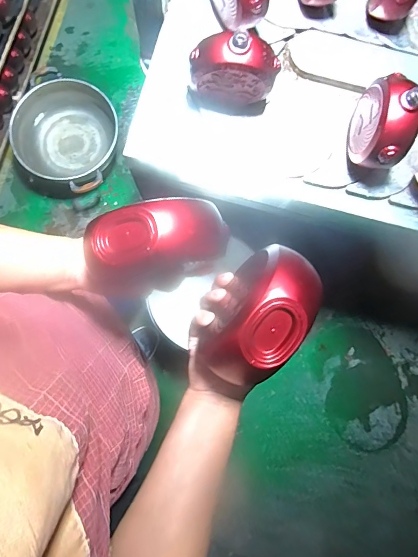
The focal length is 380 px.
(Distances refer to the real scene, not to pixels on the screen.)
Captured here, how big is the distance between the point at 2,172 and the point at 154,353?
0.789 m

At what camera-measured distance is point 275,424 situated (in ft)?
4.115

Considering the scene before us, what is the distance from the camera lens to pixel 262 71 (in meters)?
0.517

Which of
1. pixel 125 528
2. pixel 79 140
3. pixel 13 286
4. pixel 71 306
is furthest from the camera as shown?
pixel 79 140

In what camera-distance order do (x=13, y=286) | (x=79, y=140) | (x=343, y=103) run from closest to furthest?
1. (x=13, y=286)
2. (x=343, y=103)
3. (x=79, y=140)

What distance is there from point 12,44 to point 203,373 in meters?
1.151

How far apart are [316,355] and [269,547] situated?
1.848 feet

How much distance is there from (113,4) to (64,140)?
0.558 meters

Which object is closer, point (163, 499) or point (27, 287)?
point (163, 499)

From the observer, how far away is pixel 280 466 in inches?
49.64

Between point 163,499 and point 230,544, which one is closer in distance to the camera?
point 163,499

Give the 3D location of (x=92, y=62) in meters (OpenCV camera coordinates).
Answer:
(-0.423, -0.787, 1.243)

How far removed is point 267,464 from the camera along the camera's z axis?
126.0cm

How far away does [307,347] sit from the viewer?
50.39 inches

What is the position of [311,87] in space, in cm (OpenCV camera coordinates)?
(18.4, -34.4, 64.2)

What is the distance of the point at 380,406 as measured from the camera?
1.298m

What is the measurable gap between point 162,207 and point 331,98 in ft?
1.585

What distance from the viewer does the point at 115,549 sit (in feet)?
1.108

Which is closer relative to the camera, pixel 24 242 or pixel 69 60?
pixel 24 242

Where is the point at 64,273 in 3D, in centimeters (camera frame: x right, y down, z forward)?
(-15.8, -0.8, 40.5)

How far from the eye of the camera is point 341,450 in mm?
1281

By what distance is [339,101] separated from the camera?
63.6cm

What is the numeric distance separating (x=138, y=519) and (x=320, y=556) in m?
1.126
